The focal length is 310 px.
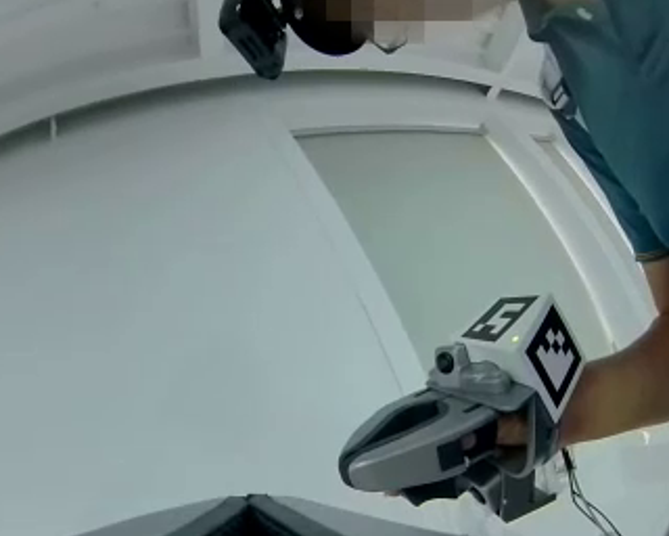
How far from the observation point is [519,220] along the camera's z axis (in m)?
1.738

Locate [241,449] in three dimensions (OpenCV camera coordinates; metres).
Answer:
(-0.190, 0.401, 0.602)

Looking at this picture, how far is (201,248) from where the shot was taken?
0.854 meters

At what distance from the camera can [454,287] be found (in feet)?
4.175

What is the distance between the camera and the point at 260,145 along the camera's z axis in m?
1.170

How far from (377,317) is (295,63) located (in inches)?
47.44

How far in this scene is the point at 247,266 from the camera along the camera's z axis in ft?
2.829

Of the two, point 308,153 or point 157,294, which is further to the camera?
point 308,153

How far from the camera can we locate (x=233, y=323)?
759mm

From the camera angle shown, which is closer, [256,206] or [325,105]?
[256,206]

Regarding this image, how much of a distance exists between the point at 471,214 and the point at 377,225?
57.1 centimetres

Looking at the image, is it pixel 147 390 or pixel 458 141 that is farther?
pixel 458 141

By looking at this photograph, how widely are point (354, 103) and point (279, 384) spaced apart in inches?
56.12

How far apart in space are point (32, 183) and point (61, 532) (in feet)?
3.816

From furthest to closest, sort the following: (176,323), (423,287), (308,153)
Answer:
(308,153)
(423,287)
(176,323)

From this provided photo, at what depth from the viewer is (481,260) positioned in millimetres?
1428

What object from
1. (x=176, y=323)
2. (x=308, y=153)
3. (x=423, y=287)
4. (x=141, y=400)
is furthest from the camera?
(x=308, y=153)

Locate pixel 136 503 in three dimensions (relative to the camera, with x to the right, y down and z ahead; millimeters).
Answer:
(-400, 506, 464)

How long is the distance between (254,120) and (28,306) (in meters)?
1.084

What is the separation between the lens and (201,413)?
0.617 metres

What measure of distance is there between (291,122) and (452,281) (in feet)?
3.245

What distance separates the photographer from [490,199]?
173.4 cm

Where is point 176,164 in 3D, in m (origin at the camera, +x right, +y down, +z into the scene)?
(-0.527, -0.385, 1.011)
